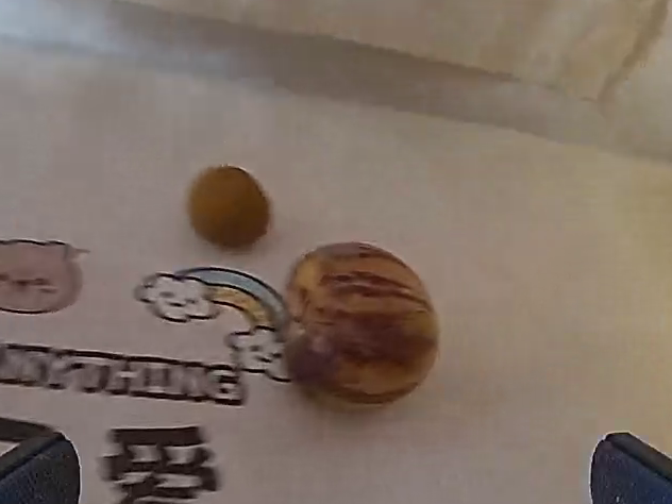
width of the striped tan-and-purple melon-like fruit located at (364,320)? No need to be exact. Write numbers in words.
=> Four centimetres
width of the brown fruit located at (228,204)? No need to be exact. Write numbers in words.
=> Three centimetres
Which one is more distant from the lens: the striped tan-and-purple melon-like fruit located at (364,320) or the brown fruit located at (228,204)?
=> The brown fruit
